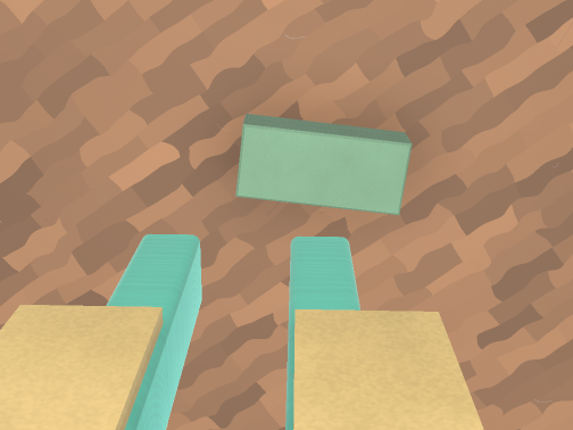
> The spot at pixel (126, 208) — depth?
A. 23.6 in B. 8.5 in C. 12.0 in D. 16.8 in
D
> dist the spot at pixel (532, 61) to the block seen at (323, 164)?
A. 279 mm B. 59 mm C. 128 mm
C
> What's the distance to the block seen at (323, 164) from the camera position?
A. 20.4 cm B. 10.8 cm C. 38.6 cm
C
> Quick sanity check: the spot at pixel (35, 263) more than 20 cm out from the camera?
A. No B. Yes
B
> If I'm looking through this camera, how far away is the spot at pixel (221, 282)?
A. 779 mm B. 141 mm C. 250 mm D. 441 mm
D
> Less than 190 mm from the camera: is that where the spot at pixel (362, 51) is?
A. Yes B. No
B
